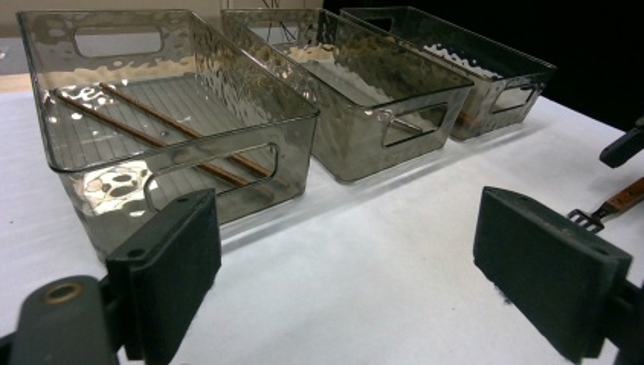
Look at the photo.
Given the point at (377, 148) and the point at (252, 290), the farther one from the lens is the point at (377, 148).
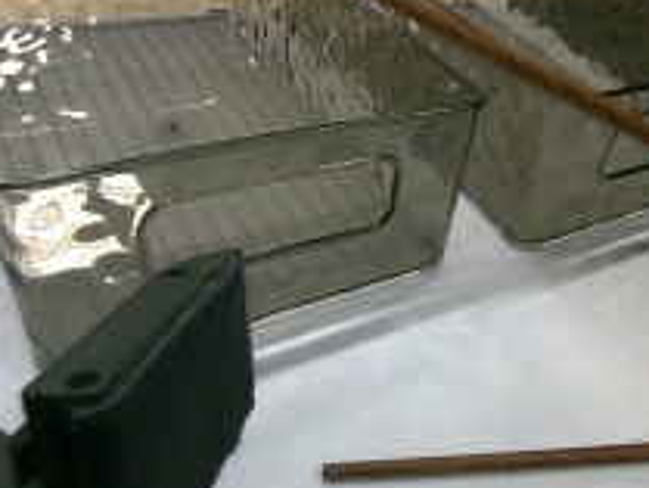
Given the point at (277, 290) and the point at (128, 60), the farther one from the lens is the point at (128, 60).
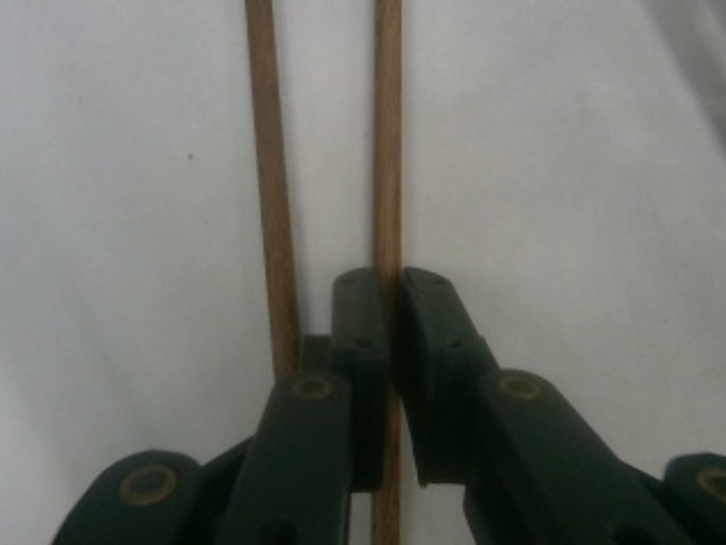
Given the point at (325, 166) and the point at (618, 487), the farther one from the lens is the point at (325, 166).
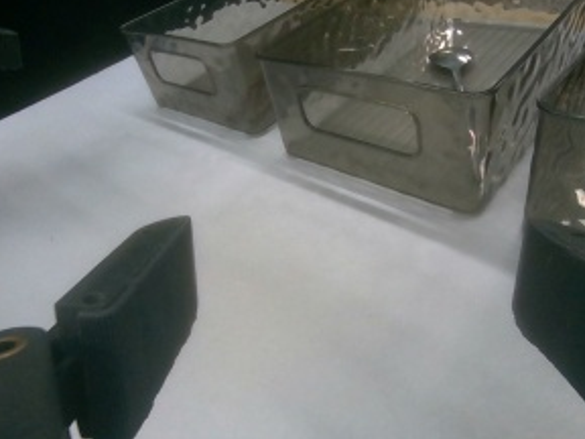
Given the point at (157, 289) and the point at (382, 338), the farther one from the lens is the point at (382, 338).
